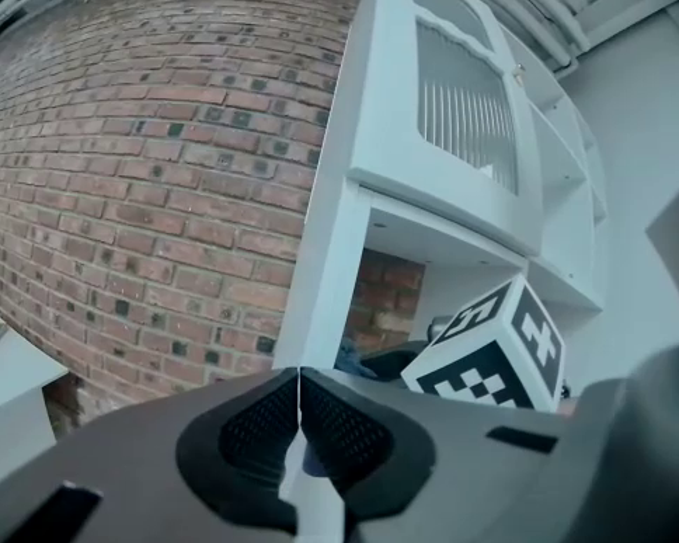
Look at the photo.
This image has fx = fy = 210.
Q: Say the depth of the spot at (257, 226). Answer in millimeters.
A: 438 mm
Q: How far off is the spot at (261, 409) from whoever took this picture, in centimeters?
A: 7.3 cm
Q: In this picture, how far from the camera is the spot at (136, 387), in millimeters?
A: 363 mm
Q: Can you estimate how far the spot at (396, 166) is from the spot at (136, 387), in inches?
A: 28.7 in
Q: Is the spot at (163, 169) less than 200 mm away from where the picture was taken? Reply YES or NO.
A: NO
